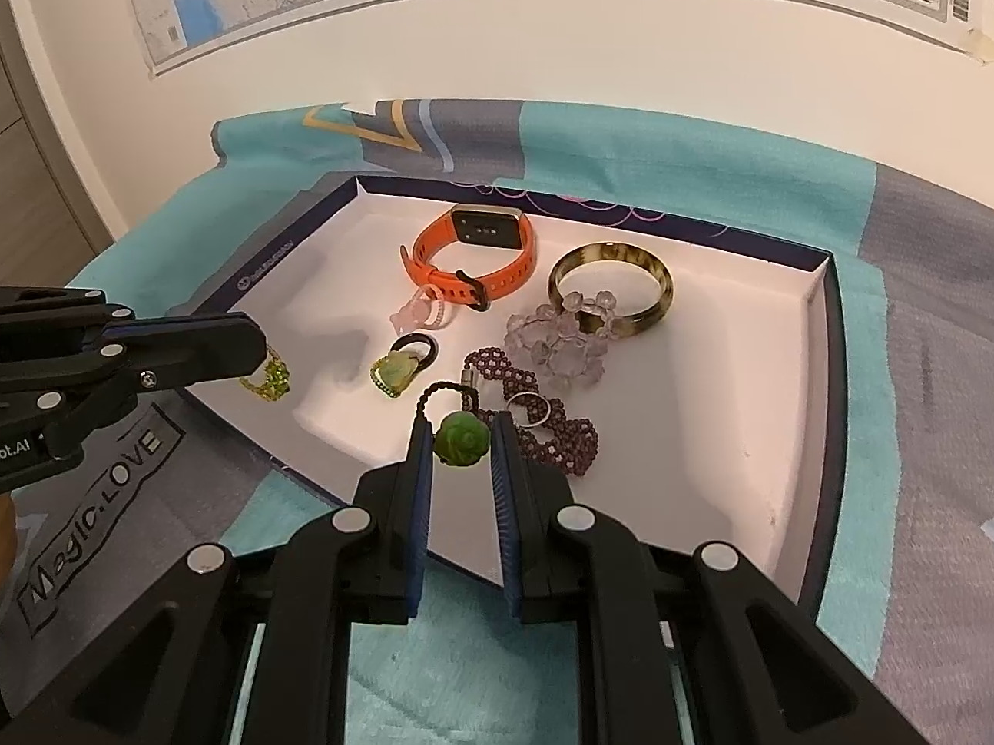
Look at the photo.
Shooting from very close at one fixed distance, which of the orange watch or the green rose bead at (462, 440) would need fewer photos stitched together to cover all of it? The green rose bead
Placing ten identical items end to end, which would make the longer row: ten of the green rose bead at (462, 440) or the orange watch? The orange watch
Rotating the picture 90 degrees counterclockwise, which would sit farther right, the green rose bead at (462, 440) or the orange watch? The green rose bead
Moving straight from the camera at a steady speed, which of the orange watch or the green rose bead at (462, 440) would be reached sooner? The green rose bead
